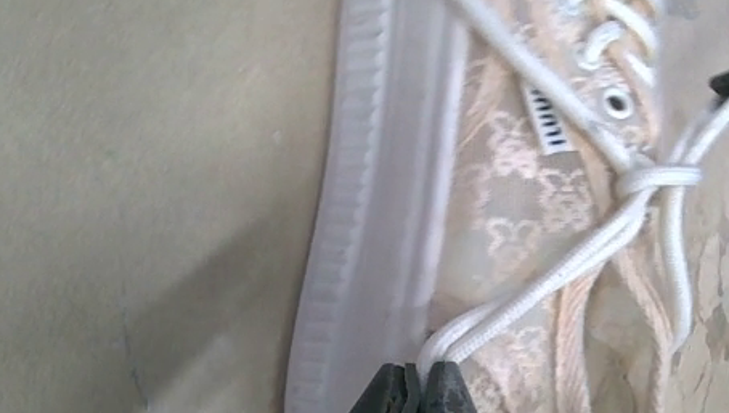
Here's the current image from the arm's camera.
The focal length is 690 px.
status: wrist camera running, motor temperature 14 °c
**Question:** how about the knot at (x=644, y=175), is it farther than 30 centimeters from the camera
Write 1 for yes and 0 for no.
**Answer:** 0

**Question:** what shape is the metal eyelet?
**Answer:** round, like a small ring

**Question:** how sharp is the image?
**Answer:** it's fairly soft and a bit blurry, with fine details smeared.

**Question:** The spot at pixel (x=207, y=256) from the knot at (x=644, y=175), distance in centimeters? Roughly is fine.
**Answer:** 11 centimeters

**Question:** What's the distance to the spot at pixel (x=431, y=296) from the camera position in centimeters? Roughly is fine.
**Answer:** 16 centimeters

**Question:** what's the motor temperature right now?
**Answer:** the motor temperature is 14 °c.

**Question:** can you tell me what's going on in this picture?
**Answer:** a close-up of a pale shoe with a floral lace pattern and white laces, lying on a beige surface. dark gripper tips at the bottom edge are at one of the lace loops, and another dark tip shows at the right edge.

